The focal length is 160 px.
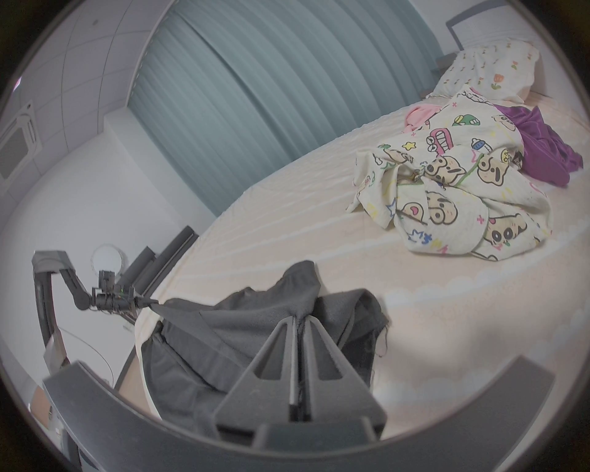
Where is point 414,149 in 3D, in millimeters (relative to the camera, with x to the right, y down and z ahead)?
(182, -130, 187)

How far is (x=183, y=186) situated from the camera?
210.9cm

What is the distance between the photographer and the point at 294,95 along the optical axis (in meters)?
1.055

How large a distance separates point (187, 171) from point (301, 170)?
7.005 feet

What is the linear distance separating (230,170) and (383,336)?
211.9cm

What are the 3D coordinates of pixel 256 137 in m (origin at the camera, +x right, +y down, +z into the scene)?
(-0.390, -0.994, 1.429)

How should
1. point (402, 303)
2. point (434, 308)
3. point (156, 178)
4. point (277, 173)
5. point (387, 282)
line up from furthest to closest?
1. point (156, 178)
2. point (277, 173)
3. point (387, 282)
4. point (402, 303)
5. point (434, 308)

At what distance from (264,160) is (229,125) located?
0.550 meters

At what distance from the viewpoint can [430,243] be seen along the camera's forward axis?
0.112 m

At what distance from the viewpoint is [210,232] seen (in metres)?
0.965

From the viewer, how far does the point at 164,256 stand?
1.751 meters

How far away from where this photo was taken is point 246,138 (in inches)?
57.49

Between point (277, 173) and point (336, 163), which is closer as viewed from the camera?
point (336, 163)

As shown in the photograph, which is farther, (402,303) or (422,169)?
(422,169)

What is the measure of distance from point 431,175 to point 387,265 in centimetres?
11.3

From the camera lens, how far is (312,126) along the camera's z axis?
121.2cm

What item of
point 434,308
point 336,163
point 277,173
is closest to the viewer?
point 434,308

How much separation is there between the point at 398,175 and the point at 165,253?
2.489 m

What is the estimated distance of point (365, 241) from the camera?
192 mm

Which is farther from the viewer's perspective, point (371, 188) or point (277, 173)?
point (277, 173)

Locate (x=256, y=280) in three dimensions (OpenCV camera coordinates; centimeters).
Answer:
(-6.8, 7.9, 27.1)

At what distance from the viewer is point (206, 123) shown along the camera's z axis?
4.636 feet

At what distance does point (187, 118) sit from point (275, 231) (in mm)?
2102
